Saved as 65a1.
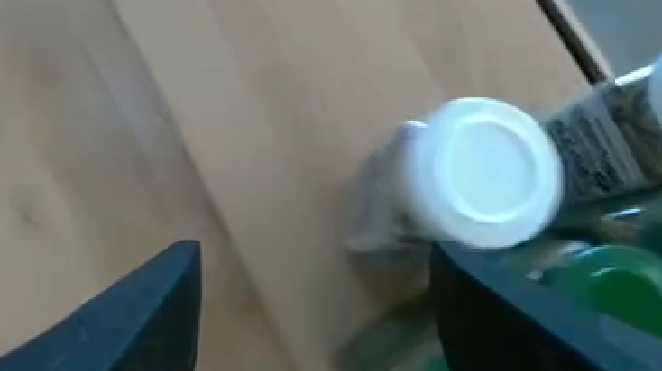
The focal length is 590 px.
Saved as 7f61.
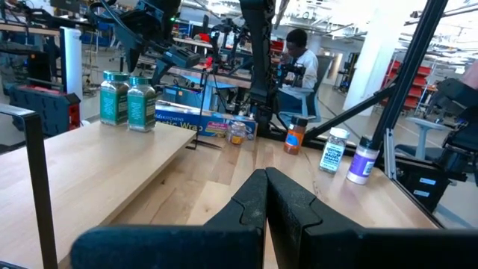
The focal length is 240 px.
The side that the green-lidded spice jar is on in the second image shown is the left.
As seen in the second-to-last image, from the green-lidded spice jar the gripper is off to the left.
